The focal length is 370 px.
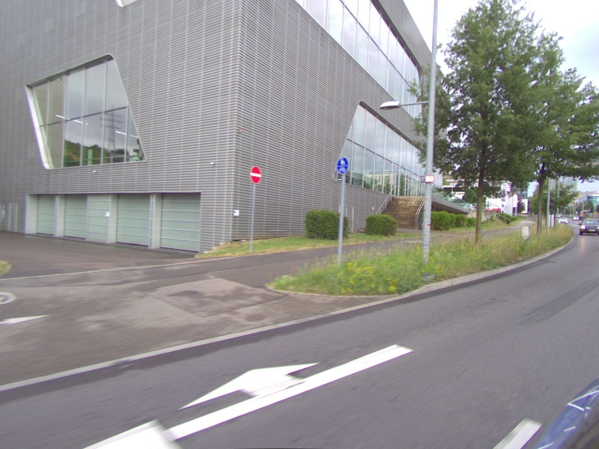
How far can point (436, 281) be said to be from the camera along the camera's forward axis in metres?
8.81

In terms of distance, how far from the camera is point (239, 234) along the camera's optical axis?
17.2 metres

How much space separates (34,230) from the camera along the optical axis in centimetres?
2817

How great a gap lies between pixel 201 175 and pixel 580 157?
80.5ft

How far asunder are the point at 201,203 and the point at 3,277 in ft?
35.3

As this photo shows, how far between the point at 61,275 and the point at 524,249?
626 inches

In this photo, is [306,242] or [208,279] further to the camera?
[306,242]

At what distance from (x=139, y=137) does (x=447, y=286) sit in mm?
17826

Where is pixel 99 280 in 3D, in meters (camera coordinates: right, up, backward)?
(-4.06, -1.09, -7.35)

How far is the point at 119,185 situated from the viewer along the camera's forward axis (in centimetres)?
2128

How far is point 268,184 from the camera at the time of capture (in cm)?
1919

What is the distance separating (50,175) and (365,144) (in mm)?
24070

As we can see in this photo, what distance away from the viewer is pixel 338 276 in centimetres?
791

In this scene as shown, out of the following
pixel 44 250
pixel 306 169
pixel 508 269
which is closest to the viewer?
pixel 508 269

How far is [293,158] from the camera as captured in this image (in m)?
21.1

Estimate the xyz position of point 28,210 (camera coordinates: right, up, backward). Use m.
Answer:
(-21.02, 1.06, -27.73)

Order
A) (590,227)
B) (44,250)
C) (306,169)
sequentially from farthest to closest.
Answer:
1. (590,227)
2. (306,169)
3. (44,250)

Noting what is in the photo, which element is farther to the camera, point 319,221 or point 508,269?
point 319,221

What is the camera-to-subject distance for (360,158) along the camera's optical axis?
31.3 meters

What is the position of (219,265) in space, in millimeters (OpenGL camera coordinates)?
(-2162, -1050, -9912)

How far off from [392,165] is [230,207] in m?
24.2

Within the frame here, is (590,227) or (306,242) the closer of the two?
(306,242)

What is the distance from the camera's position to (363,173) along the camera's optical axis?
101 feet
